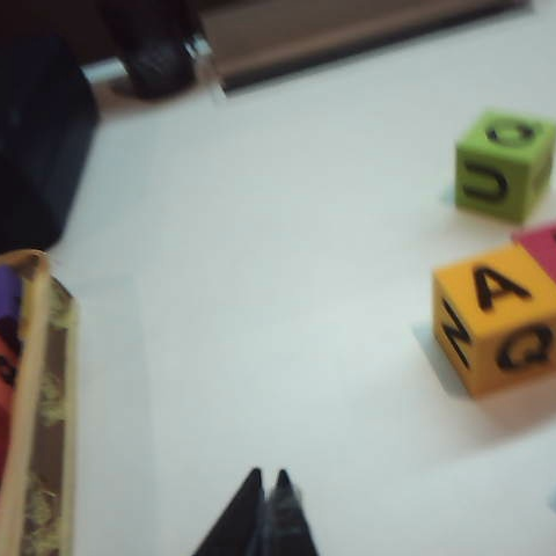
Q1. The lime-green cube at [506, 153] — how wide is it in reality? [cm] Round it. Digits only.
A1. 7

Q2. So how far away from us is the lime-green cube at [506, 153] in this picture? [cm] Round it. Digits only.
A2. 34

